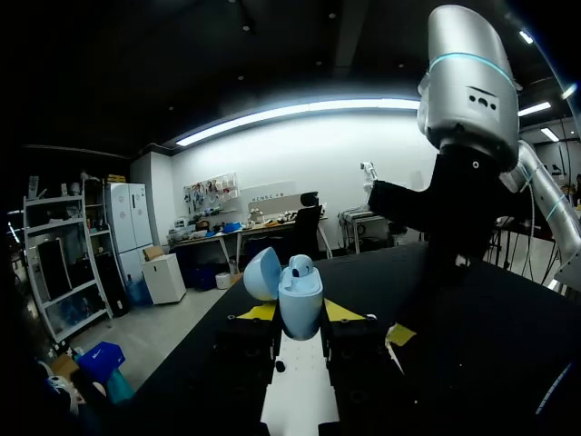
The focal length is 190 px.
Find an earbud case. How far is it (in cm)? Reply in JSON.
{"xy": [300, 301], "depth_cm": 9.0}
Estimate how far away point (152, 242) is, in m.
2.578
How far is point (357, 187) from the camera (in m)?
2.990
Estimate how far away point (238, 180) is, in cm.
310.0
